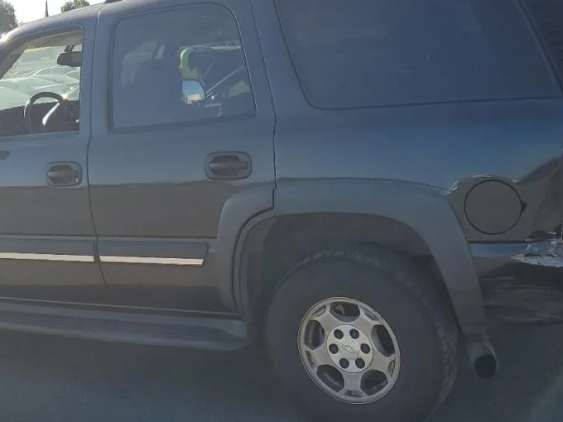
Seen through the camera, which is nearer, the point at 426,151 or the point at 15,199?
the point at 426,151

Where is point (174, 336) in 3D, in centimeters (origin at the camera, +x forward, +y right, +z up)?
(412, -52, -61)

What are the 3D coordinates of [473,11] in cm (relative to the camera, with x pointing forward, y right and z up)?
(349, 78, 80)

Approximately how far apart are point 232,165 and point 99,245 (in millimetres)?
928

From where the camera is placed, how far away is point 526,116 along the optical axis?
129 inches

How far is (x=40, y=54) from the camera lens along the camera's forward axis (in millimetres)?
4789

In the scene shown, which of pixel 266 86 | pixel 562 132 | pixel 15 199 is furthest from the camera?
pixel 15 199

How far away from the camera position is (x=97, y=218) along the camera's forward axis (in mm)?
4281

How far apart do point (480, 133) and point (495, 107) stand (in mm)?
120

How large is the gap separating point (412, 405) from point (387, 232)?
2.44 ft

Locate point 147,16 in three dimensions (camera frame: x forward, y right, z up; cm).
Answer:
(426, -66, 96)

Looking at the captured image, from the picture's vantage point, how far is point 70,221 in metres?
4.38

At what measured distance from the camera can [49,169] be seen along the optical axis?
4401 millimetres

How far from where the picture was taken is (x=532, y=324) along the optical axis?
3.50 metres

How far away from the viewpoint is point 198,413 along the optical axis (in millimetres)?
4280

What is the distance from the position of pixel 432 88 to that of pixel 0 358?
3.34 m

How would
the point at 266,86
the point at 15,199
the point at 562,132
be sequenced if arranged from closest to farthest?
1. the point at 562,132
2. the point at 266,86
3. the point at 15,199

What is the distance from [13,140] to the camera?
15.2ft

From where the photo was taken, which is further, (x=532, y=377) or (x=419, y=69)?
(x=532, y=377)

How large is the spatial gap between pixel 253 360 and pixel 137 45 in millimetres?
1908

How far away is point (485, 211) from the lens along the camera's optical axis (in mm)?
3355

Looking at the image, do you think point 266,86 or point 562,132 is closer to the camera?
point 562,132

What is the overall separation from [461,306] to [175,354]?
2199 millimetres
